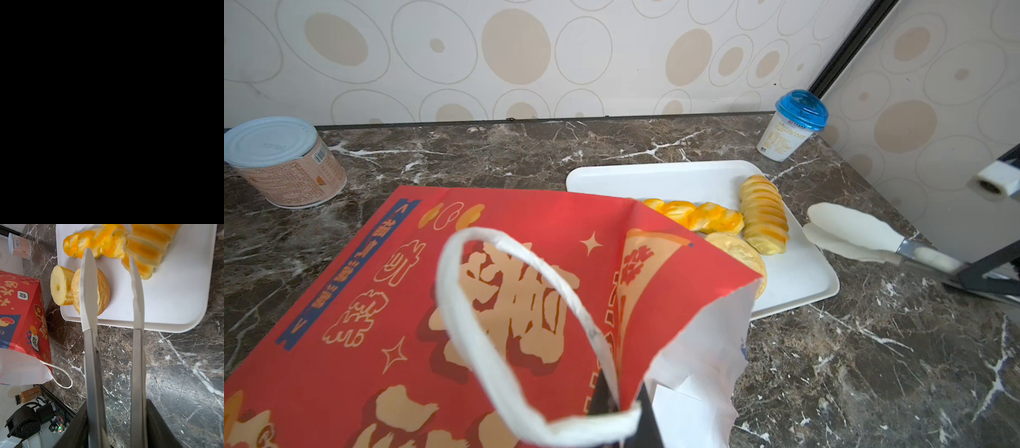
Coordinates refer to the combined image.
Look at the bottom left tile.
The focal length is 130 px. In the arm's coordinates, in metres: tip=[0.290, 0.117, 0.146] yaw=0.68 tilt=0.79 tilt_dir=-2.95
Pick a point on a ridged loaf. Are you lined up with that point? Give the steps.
Ridged loaf: at (148, 249)
Spot straight below the gripper: (174, 360)
Gap right in the picture ≈ -0.027 m
Gap up in the picture ≈ 0.144 m
Picture right, in the arm's axes = (cos(yaw), sin(yaw)) = (cos(0.68), sin(0.68)) = (0.778, 0.629)
Picture up, in the arm's axes = (-sin(yaw), cos(yaw)) = (-0.629, 0.778)
Move = gap right · picture right + gap up · picture up = -0.027 · (0.778, 0.629) + 0.144 · (-0.629, 0.778) = (-0.112, 0.095) m
New position = tip + move = (0.290, 0.117) + (-0.112, 0.095) = (0.178, 0.212) m
Distance to move = √((-0.112)² + 0.095²) = 0.147 m
Lined up (within 0.02 m)? 0.147 ≥ 0.02, so no
